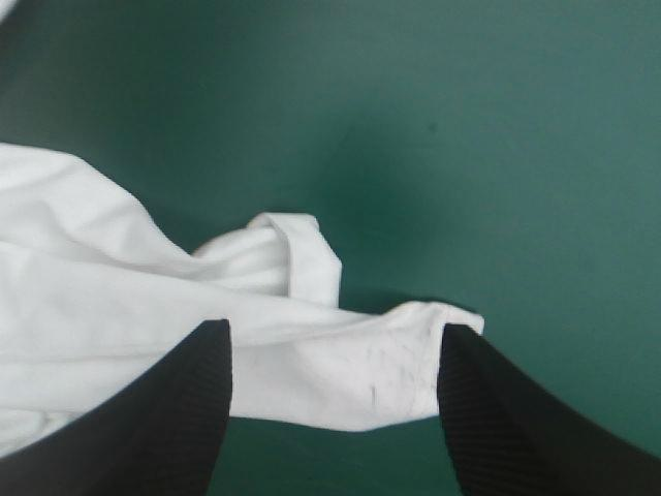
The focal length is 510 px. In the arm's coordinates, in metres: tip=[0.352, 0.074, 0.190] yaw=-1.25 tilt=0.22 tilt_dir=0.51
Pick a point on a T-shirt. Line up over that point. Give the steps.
T-shirt: pixel (104, 280)
Where the gripper would land: (341, 264)
Offset right in the picture ≈ -0.108 m
Offset up in the picture ≈ -0.011 m
Picture right, in the arm's axes = (cos(yaw), sin(yaw)) = (cos(-1.25), sin(-1.25)) = (0.315, -0.949)
Picture up, in the arm's axes = (-sin(yaw), cos(yaw)) = (0.949, 0.315)
Move = offset right × picture right + offset up × picture up = -0.108 × (0.315, -0.949) + (-0.011) × (0.949, 0.315) = (-0.044, 0.099) m
Goal = tip + move = (0.352, 0.074) + (-0.044, 0.099) = (0.308, 0.173) m
Length of the move = √((-0.044)² + 0.099²) = 0.108 m
Lined up before the move (within 0.02 m)? 0.108 ≥ 0.02, so no
